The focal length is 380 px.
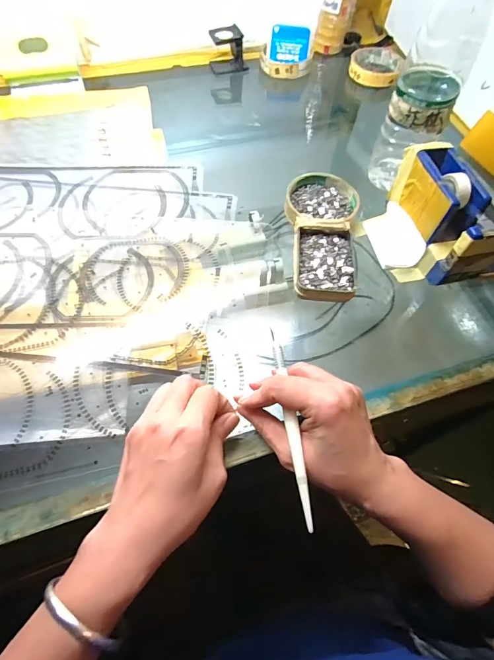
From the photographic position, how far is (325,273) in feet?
1.27

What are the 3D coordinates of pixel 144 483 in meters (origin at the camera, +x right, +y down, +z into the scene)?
(-0.066, 0.099, 0.243)

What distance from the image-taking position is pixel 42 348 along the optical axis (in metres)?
0.33

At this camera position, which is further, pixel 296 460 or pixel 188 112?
pixel 188 112

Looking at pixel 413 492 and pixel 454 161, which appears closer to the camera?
pixel 413 492

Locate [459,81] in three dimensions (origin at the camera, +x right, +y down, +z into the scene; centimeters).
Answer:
(21.8, -25.5, 38.8)

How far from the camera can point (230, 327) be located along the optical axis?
35.1 cm

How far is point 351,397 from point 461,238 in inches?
7.52

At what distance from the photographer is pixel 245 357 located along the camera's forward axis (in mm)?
345

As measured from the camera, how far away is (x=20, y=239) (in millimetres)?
396

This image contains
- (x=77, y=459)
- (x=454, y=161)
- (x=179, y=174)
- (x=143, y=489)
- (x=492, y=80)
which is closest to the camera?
(x=143, y=489)

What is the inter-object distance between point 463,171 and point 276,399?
0.998ft

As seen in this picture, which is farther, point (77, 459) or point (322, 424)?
point (77, 459)

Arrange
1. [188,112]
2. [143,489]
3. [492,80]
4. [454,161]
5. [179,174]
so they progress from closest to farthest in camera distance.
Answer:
[143,489] < [454,161] < [179,174] < [492,80] < [188,112]

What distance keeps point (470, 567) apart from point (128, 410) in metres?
0.28

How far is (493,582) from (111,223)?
1.508ft

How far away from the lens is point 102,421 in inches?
12.18

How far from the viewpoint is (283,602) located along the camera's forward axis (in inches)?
15.70

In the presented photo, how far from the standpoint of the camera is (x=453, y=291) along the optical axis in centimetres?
62.0

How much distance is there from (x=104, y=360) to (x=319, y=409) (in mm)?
187

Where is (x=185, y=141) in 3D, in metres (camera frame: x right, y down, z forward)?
(-0.124, -0.384, 0.769)

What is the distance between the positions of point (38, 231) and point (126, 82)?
1.287 ft

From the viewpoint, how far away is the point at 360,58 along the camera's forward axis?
0.64m
